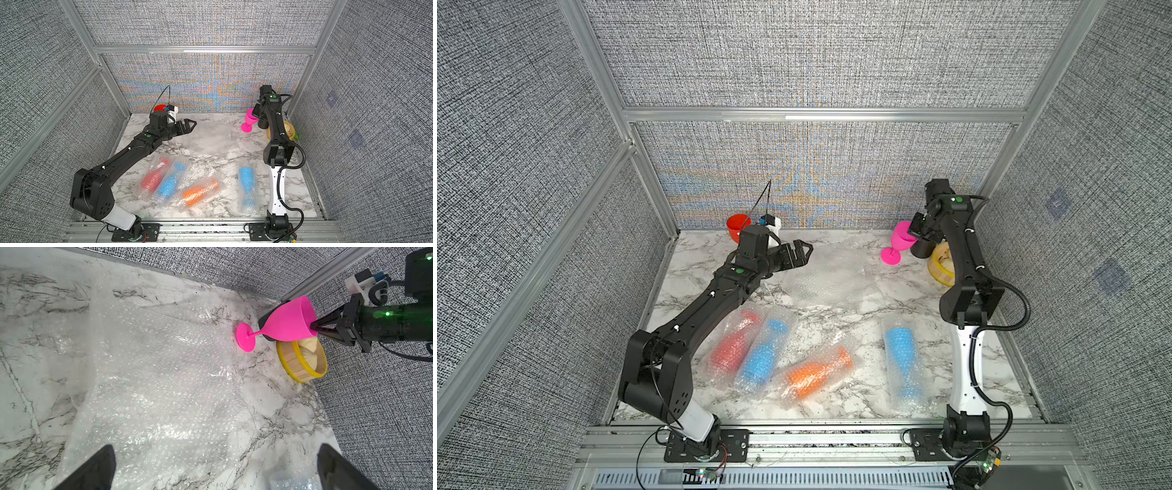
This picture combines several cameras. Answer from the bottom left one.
> What distance is the pink goblet at <288, 322> from the robot's fingertips, in cm? Return JSON.
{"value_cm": 37.1}
